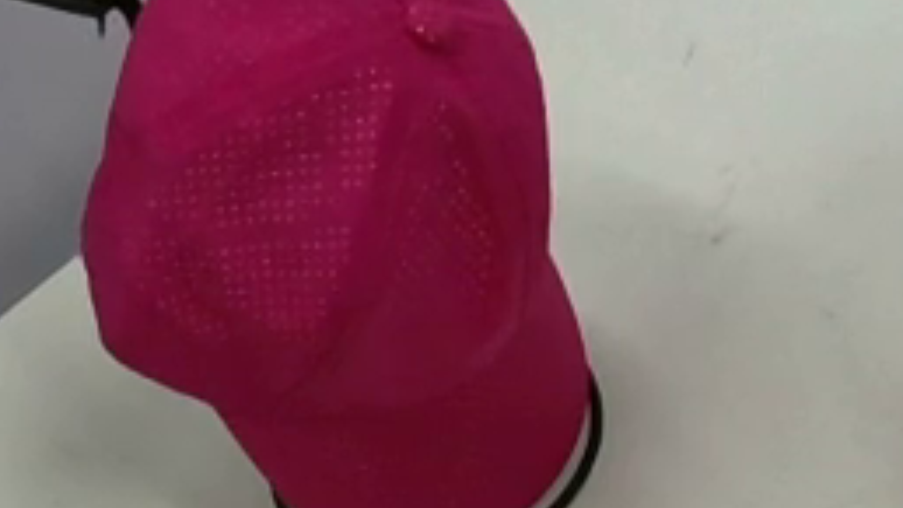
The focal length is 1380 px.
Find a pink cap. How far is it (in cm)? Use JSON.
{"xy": [320, 190], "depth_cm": 40.9}
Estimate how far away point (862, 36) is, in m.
0.647
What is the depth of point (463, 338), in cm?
45.2
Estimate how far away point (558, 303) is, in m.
0.516
